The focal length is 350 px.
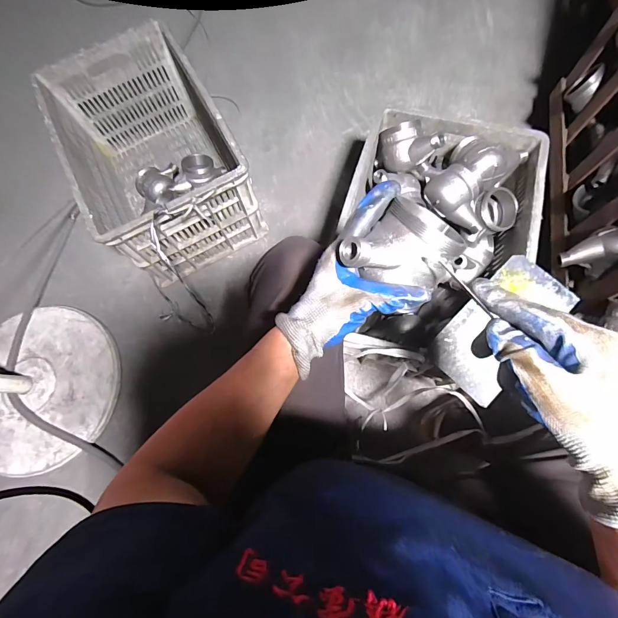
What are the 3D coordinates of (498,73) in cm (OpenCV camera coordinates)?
(53.7, -66.6, 100.2)

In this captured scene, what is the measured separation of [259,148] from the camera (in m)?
0.981

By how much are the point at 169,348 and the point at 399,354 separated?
1.802 feet

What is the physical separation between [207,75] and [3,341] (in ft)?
2.894

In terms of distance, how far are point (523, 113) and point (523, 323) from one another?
3.178 ft

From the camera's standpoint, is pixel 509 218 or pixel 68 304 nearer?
pixel 509 218

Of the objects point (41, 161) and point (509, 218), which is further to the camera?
point (41, 161)

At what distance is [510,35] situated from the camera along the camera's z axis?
3.368 ft

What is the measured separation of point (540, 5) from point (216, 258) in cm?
120.6

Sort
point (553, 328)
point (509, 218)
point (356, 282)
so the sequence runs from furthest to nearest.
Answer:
point (509, 218) > point (356, 282) > point (553, 328)

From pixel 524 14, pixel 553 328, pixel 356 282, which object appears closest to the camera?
pixel 553 328

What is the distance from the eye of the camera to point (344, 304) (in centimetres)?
30.4

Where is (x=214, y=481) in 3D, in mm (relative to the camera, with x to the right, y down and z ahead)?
(-76, 139, 285)

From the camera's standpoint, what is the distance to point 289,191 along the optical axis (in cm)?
94.1

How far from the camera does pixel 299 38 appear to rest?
3.467ft

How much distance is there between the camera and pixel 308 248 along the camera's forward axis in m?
0.429

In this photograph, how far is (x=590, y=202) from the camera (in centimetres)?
71.3

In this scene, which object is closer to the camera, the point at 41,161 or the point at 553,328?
the point at 553,328

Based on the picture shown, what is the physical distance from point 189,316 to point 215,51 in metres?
0.809

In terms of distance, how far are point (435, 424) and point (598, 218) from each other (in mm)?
486

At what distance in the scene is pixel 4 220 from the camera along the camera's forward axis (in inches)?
41.39

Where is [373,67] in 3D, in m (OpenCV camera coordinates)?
(0.185, -0.697, 1.024)

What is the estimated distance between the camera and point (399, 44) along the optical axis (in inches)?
40.94
